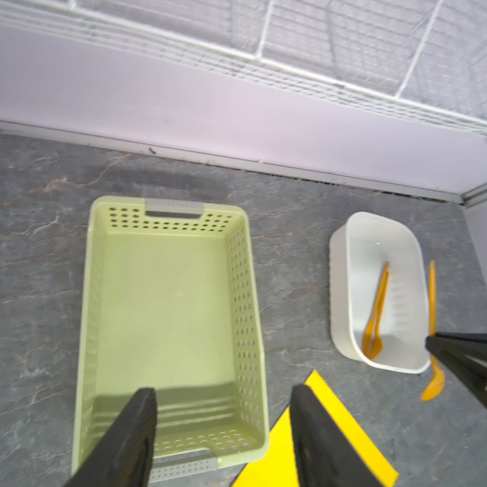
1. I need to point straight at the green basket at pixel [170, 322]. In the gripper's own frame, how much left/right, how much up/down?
6.7 cm left, then 19.2 cm down
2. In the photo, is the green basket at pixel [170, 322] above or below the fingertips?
above
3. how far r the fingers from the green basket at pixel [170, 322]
33.0 cm
